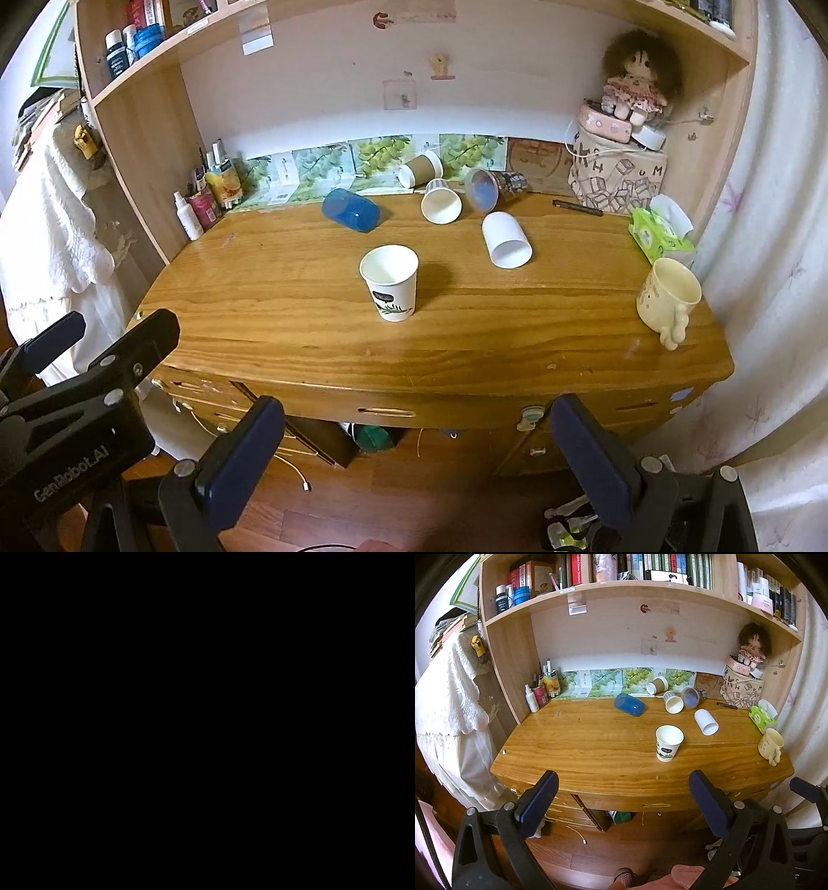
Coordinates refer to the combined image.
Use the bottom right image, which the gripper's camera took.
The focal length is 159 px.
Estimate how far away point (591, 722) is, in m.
0.57
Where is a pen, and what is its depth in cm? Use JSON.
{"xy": [727, 705], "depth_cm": 61.5}
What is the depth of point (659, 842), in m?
0.79
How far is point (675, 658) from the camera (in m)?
0.65
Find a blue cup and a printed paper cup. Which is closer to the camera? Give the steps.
Blue cup: at (629, 704), depth ≈ 57.2 cm
Printed paper cup: at (668, 743), depth ≈ 41.1 cm
Comparison: 41.1 < 57.2
Closer to the camera: printed paper cup
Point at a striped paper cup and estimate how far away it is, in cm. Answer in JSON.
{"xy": [673, 702], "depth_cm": 58.0}
